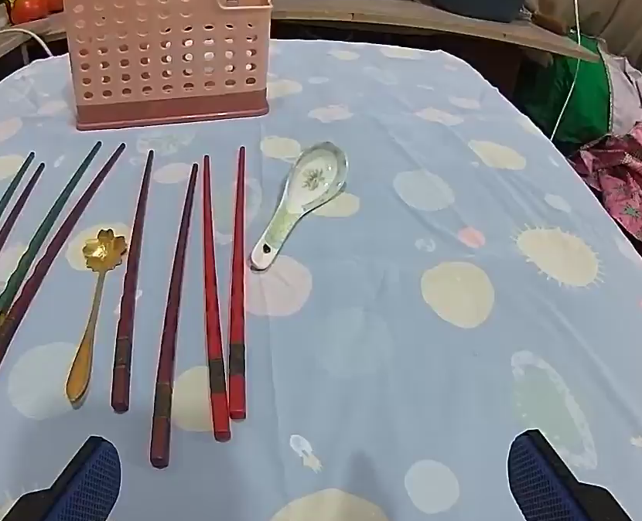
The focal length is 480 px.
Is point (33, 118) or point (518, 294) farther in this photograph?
point (33, 118)

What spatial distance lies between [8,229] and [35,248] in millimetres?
42

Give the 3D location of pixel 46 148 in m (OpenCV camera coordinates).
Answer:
(-0.251, -0.109, 0.383)

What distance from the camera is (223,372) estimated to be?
0.712 feet

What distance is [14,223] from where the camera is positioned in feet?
0.985

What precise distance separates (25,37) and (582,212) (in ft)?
2.822

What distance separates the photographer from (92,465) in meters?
0.091

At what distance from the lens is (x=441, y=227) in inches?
12.52

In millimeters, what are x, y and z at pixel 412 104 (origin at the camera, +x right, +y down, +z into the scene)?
(97, -167, 486)

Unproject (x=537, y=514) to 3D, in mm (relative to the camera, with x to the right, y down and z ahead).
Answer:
(50, 56, 89)

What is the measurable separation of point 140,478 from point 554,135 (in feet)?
3.546

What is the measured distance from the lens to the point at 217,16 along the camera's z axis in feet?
1.218

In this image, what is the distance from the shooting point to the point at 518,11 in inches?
33.85

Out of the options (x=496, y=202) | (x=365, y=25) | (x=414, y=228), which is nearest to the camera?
(x=414, y=228)

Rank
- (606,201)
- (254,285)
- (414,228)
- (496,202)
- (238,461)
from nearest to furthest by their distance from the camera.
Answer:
(238,461) → (254,285) → (414,228) → (496,202) → (606,201)

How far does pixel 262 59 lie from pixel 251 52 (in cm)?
1.2

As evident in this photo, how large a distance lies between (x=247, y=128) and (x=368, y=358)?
26.0cm

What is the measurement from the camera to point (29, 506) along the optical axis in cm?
7.2

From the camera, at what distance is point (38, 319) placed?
0.773 feet

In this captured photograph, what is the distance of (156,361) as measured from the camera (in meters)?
0.221

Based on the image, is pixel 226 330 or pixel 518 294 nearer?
pixel 226 330

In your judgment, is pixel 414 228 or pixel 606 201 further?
pixel 606 201

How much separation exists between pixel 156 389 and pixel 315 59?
50.9cm
